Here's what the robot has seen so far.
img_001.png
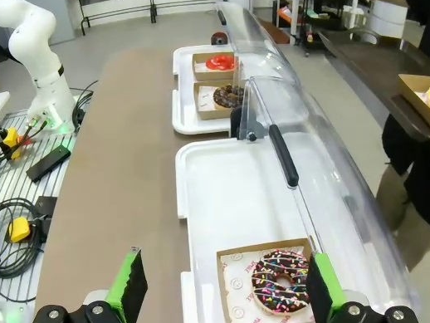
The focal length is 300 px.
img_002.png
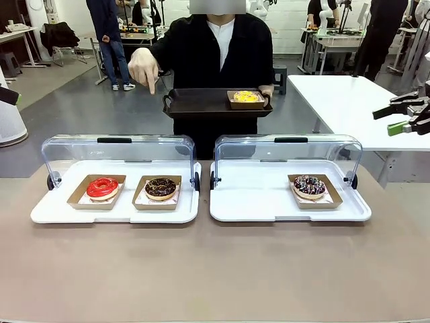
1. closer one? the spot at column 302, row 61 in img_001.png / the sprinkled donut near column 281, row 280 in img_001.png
sprinkled donut near column 281, row 280 in img_001.png
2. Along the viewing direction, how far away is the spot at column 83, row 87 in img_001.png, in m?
2.59
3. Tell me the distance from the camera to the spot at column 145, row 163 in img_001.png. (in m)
0.61
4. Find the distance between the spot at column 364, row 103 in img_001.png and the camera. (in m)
2.27
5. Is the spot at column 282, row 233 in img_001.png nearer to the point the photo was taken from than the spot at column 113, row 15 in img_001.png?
yes
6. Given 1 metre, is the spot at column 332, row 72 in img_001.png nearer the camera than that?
no
